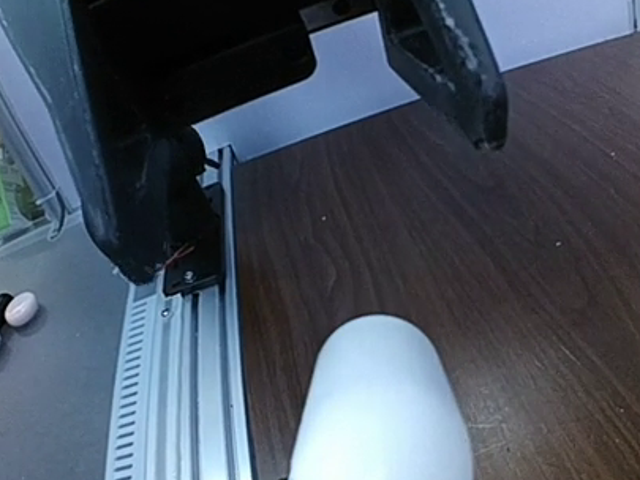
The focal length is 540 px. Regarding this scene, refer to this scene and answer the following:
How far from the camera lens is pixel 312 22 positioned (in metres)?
0.153

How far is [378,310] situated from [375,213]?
0.449 ft

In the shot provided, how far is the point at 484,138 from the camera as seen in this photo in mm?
89

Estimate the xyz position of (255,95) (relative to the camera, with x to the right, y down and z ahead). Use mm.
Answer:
(-20, -43, 155)

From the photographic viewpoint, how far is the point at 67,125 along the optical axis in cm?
8.6

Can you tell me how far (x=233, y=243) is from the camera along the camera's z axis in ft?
1.925

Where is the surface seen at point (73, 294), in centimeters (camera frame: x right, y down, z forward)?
(-30.2, 6.8, 60.9)

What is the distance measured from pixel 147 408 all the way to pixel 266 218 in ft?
0.847

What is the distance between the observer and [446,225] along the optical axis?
1.635ft

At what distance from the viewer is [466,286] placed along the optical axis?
430 mm

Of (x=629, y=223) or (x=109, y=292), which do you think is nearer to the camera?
(x=629, y=223)

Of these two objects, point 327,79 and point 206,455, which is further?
point 327,79

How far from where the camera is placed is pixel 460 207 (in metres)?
0.512

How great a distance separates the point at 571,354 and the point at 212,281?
1.124 feet

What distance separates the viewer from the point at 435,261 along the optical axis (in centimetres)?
46.5

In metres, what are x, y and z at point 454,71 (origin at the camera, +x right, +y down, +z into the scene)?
(0.024, -0.030, 0.090)

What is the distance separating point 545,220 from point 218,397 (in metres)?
0.324

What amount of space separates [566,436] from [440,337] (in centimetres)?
12.8

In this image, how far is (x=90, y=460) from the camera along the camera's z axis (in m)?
0.401

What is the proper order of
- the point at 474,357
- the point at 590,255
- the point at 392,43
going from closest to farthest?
the point at 392,43 → the point at 474,357 → the point at 590,255

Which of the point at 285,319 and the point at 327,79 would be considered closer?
the point at 285,319

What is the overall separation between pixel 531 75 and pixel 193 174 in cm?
47.9

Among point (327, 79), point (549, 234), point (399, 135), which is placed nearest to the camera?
point (549, 234)
